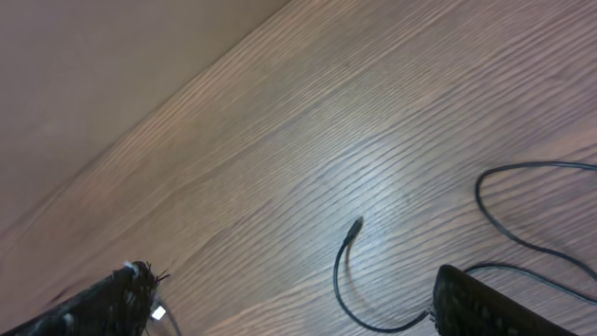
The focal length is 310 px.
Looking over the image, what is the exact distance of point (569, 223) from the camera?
0.333m

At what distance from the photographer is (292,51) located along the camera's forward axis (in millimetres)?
473

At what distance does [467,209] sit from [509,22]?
0.237 m

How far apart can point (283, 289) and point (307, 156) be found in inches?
7.58

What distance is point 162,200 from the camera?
1.720 ft

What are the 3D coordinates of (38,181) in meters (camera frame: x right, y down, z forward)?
(-0.488, 0.026, 0.572)

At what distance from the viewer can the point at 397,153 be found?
0.404 meters

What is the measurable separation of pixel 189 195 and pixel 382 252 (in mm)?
314

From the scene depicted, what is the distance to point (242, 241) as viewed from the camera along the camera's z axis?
0.464 m

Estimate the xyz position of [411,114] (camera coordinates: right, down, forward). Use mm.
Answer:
(148, -70, 403)

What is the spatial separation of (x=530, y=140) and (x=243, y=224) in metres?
0.388

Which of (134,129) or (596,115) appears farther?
(134,129)

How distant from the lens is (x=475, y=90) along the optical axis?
1.248 feet

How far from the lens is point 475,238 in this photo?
14.26 inches

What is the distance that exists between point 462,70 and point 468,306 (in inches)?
15.16

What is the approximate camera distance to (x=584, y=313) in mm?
321

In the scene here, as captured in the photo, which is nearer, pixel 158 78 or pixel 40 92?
pixel 40 92

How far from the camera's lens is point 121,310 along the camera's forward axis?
7.6 cm

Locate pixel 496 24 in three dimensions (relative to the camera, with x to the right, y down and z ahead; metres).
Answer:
(0.248, -0.180, 0.381)

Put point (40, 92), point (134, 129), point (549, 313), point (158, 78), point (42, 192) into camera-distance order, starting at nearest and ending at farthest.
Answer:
point (549, 313) → point (40, 92) → point (158, 78) → point (134, 129) → point (42, 192)

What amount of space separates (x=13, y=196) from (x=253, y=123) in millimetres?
492

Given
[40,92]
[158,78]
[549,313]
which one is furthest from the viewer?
[158,78]

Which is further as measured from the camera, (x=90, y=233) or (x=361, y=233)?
(x=90, y=233)
